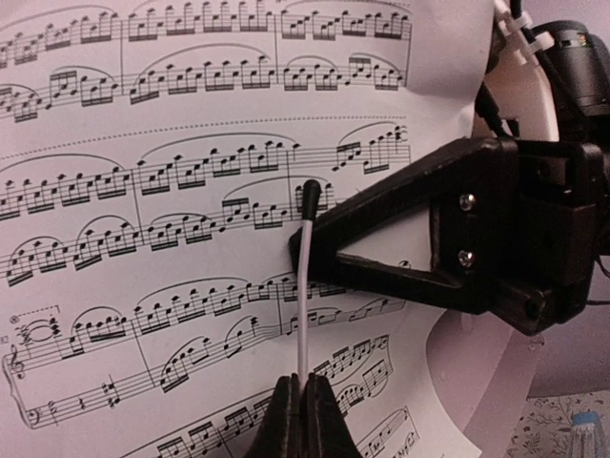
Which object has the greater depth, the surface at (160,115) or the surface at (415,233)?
The surface at (415,233).
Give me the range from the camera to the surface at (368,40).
9.9 centimeters.
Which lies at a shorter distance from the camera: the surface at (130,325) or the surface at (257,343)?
The surface at (130,325).
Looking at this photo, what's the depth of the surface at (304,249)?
10.7 centimeters.
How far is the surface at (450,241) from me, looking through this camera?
11.2 centimeters.
